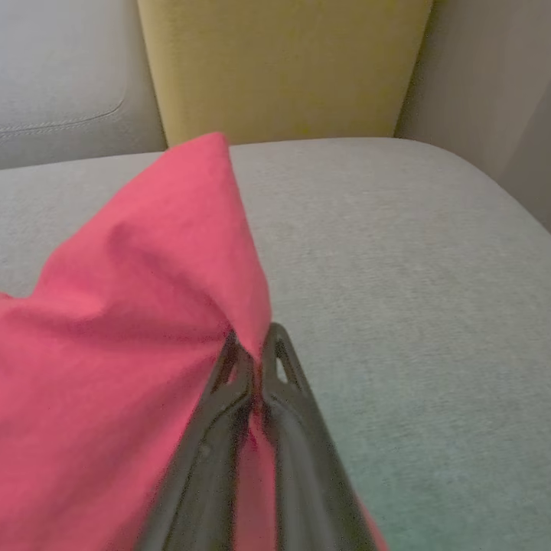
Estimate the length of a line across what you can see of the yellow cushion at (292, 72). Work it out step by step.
True size ≈ 30.8 cm
Opposite edges: (151, 72), (411, 72)
Apparent size = 411 - 151 = 260 px
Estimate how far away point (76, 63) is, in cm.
52.5
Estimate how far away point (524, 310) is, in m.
0.229
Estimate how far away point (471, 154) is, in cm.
42.4
